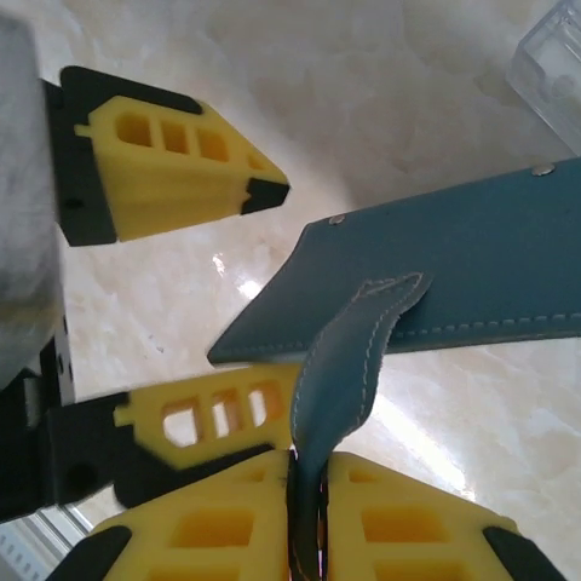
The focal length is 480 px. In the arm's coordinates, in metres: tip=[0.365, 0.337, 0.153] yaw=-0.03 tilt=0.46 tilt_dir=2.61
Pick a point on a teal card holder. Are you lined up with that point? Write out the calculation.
Teal card holder: at (488, 260)
Spot straight below the gripper: (430, 306)
Offset right in the image ≈ 0.027 m
Offset up in the image ≈ 0.037 m
Image right, in the arm's axes = (cos(yaw), sin(yaw)) = (cos(-0.03), sin(-0.03)) = (1.000, -0.030)
Image up, in the arm's axes = (-sin(yaw), cos(yaw)) = (0.030, 1.000)
Move = offset right · image right + offset up · image up = 0.027 · (1.000, -0.030) + 0.037 · (0.030, 1.000) = (0.028, 0.036) m
Goal = tip + move = (0.365, 0.337) + (0.028, 0.036) = (0.393, 0.373) m
Distance to move = √(0.028² + 0.036²) = 0.046 m
Lined up (within 0.02 m)? 0.046 ≥ 0.02, so no
